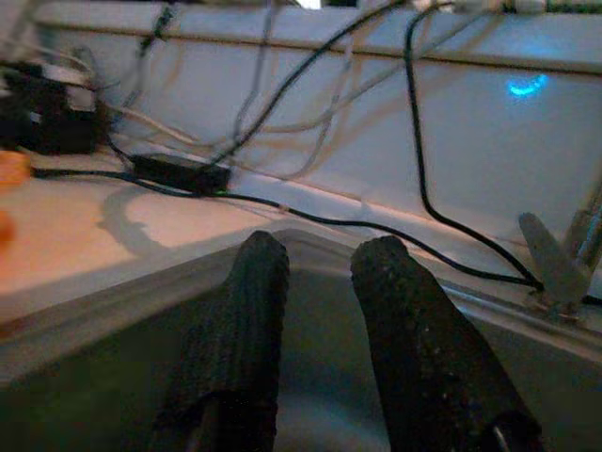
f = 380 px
Find the depth of the surface at column 81, row 302. Measure in mm. Number only. -> 229
Is it the surface at column 466, row 175 or the surface at column 20, row 309 that's farther from the camera? -> surface at column 466, row 175
Could you estimate how far the surface at column 134, row 136 is from the camera? Measure in mm. Number only. -> 603
Give the depth of the surface at column 33, row 18 relative to the camera. Measure in mm. Number only. -> 676
Find the distance between the surface at column 106, row 363 and the camera. Measure in mm. Number only. -> 216
The surface at column 106, row 363 is how far from the surface at column 466, row 175? Measure in mm. Number only. -> 342
